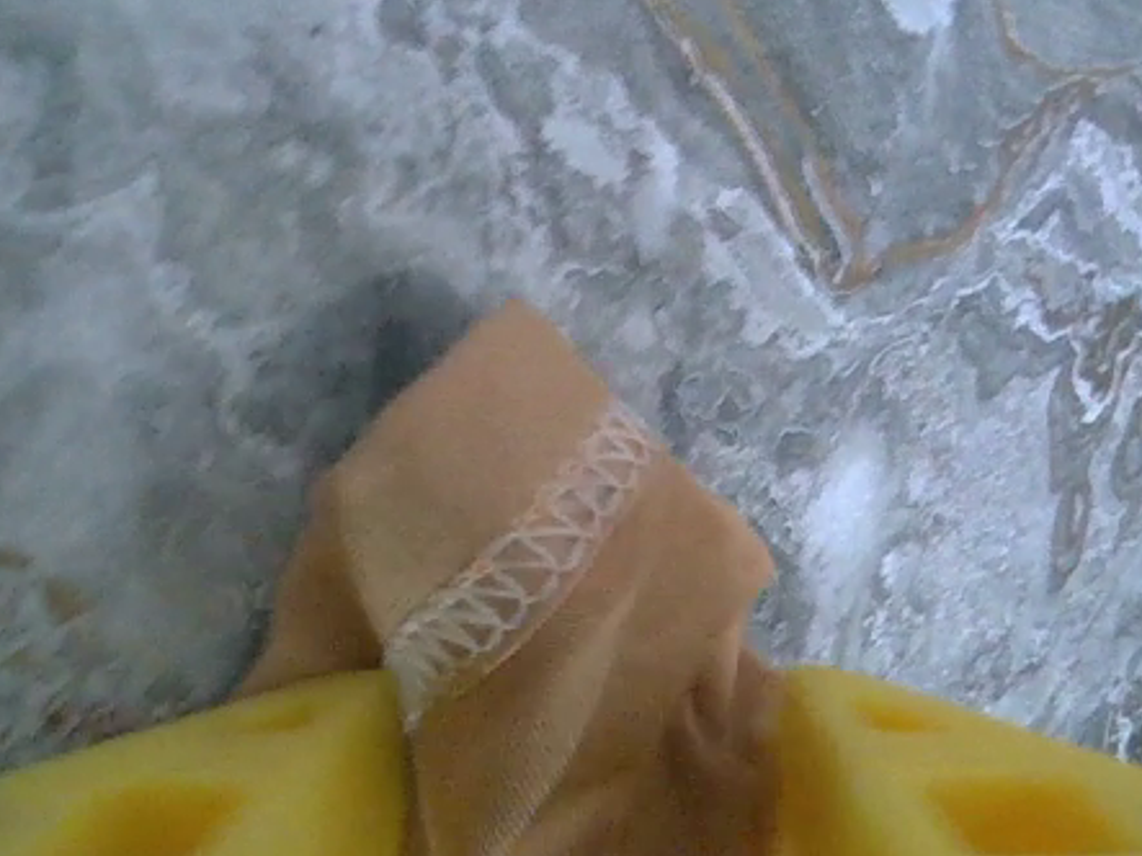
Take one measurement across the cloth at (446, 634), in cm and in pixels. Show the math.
Real span ≈ 4.1 cm
Opposite edges: (270, 639), (744, 628)
Apparent span = √((744 − 270)² + (639 − 628)²) = 474 px
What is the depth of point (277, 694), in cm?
8.2
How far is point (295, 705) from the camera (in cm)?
8.1
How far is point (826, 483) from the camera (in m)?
0.124
